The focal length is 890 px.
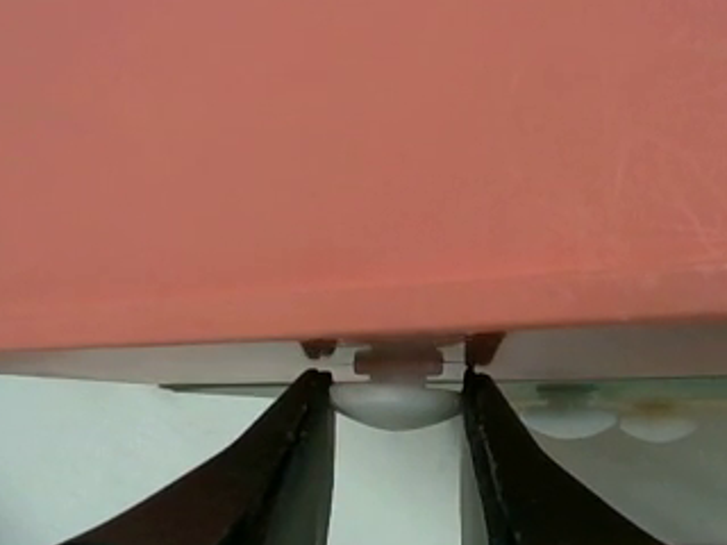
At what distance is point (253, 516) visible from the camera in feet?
0.286

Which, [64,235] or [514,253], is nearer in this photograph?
[514,253]

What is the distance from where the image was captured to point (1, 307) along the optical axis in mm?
141

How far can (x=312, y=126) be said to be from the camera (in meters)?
0.113

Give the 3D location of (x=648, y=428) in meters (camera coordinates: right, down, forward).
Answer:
(0.090, 0.049, 0.272)

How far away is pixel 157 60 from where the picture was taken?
0.131 meters

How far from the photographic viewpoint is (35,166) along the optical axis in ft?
0.468

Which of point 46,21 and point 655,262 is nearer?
point 655,262

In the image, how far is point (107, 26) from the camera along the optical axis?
138 mm

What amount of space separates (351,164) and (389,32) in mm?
17

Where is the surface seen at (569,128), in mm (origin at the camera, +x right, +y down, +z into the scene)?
(22, -15, 93)

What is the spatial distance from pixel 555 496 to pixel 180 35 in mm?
82

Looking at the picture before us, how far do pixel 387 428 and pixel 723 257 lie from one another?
2.77 inches

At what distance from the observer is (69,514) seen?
0.446 meters

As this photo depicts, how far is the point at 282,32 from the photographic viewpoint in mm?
118

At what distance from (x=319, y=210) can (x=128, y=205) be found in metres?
0.034

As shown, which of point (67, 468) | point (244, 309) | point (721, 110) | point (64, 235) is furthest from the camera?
point (67, 468)

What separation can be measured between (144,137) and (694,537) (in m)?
0.231

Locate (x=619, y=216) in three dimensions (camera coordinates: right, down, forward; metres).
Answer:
(0.026, -0.006, 0.088)

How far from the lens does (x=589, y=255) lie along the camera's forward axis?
9.0 centimetres

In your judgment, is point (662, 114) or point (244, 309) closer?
point (662, 114)

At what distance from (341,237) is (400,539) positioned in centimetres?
25.8

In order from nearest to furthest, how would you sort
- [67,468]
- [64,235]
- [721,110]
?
[721,110]
[64,235]
[67,468]
